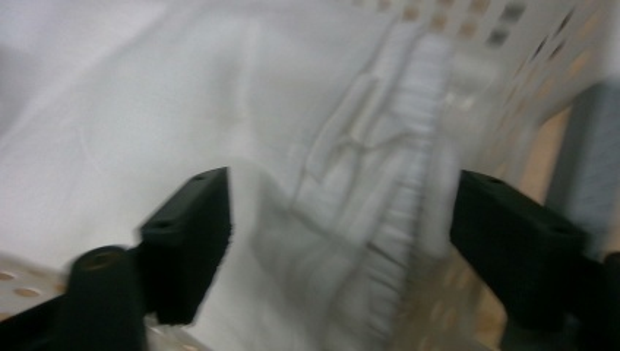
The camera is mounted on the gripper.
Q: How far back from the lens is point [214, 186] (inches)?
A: 3.5in
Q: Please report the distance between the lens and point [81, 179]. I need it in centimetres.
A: 19.8cm
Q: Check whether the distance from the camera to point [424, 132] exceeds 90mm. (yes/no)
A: Yes
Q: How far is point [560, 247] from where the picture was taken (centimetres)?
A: 6.3cm
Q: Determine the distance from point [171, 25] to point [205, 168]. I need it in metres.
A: 0.112m
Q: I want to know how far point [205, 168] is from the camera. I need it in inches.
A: 7.4in
